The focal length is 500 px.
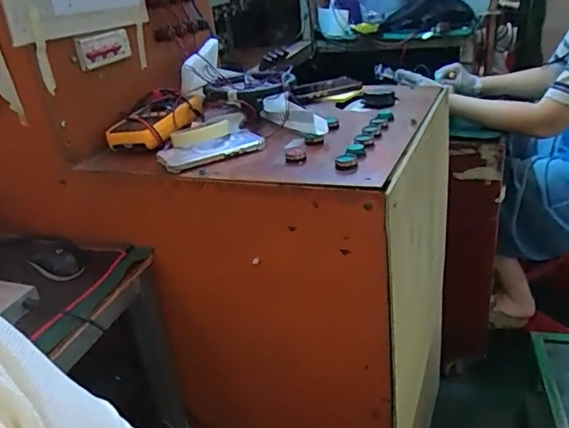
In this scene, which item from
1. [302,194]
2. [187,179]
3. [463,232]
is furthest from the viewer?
[463,232]

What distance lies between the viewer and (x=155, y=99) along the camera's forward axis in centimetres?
89.0

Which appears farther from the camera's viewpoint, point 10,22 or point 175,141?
point 175,141

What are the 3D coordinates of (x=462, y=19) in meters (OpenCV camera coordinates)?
(0.519, -0.566, 1.465)

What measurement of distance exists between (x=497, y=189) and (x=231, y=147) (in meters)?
0.660

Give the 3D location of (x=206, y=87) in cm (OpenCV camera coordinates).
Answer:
(-13.2, -21.5, 85.3)

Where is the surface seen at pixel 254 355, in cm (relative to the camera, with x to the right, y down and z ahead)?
(-4.7, 22.1, 78.9)

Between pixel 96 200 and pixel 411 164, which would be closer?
pixel 411 164

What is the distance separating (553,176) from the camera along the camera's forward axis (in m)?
1.188

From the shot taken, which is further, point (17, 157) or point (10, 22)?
point (17, 157)

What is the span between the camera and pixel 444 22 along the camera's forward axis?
1453mm

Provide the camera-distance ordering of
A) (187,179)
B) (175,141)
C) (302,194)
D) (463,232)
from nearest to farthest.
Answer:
(302,194) → (187,179) → (175,141) → (463,232)

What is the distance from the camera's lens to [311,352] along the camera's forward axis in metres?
0.745

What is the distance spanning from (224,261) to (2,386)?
537mm

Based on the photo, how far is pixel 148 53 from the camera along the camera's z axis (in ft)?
3.036

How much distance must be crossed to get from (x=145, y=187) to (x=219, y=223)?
126mm

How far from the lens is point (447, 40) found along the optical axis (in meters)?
1.485

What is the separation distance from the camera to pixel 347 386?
0.739 metres

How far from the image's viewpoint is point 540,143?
3.917 feet

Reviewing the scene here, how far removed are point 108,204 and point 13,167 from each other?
17.5cm

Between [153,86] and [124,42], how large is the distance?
0.352 feet

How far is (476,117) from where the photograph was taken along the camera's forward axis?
3.819 feet

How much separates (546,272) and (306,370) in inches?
47.25
